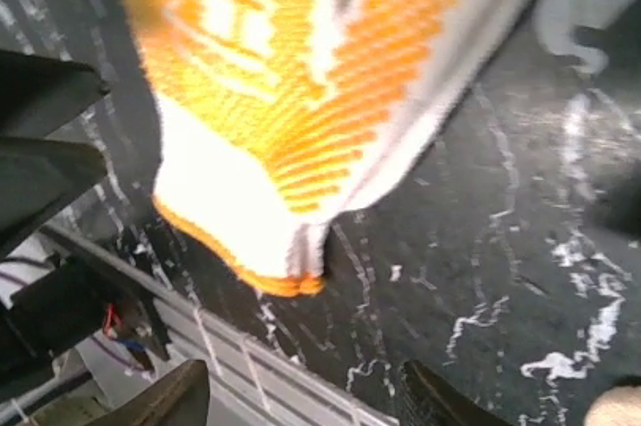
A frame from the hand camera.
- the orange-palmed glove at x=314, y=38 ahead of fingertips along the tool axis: 73 mm.
